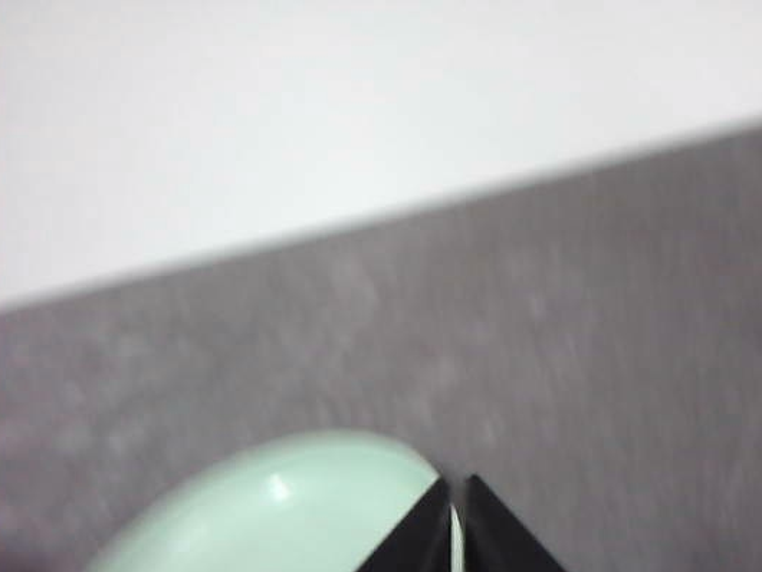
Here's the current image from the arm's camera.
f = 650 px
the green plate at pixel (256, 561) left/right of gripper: left
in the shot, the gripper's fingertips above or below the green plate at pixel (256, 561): above
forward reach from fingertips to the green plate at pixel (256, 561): 16.6 cm
